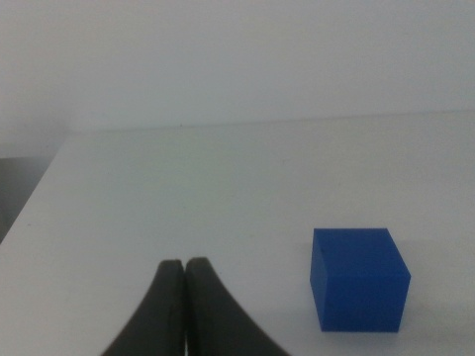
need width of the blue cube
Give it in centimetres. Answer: 6.8 centimetres.
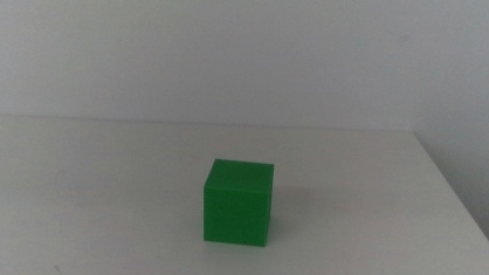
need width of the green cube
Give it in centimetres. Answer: 5.2 centimetres.
